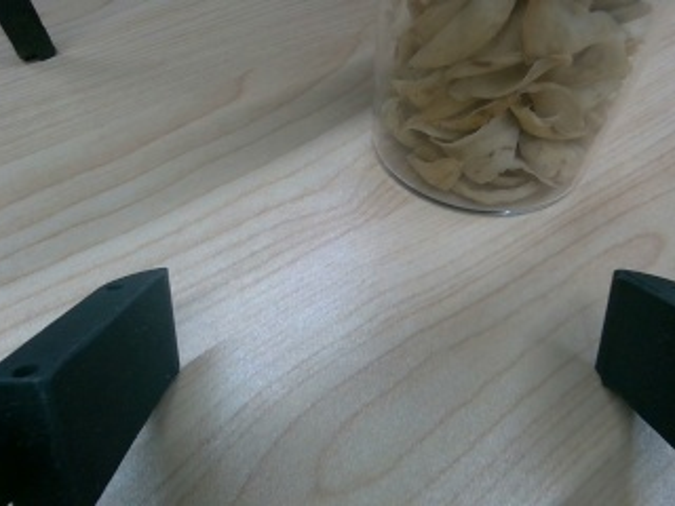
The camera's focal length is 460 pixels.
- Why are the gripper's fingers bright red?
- They aren't bright red; the gripper's fingers are a very dark, nearly black colour.
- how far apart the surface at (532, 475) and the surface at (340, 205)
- 9.1 cm
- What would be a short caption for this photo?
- Robot gripper near a clear container of dried pieces
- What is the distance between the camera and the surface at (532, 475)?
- 9.8 cm
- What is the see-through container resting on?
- It is resting on a light surface with a wood-grain pattern.
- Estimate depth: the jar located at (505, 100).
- 11.7 cm
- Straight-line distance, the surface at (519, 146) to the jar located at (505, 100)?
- 1.6 cm
